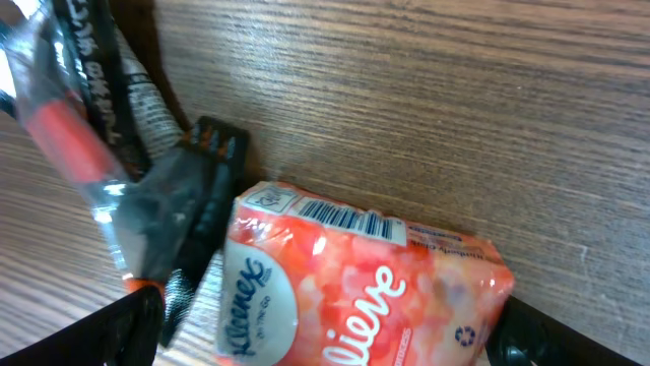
- Need depth of the spot at pixel (551, 291) from the camera. [meters]
= 0.099
- Estimate depth: the spot at pixel (321, 32). [meters]
= 0.104
- Distance of the spot at pixel (136, 204) from the lens in meters?
= 0.093
- From the camera, how far is the spot at pixel (454, 45) in meters?
= 0.095
- What distance is the spot at pixel (143, 123) from the camera at in meters?
= 0.111
- What's the depth to the spot at pixel (433, 235) in meters?
= 0.093
- What is the distance between the spot at pixel (433, 235) and the spot at pixel (427, 34), measured point to point in meters?
= 0.059
- Now find how far the spot at pixel (551, 291) is from the spot at pixel (454, 45). [meters]
= 0.080
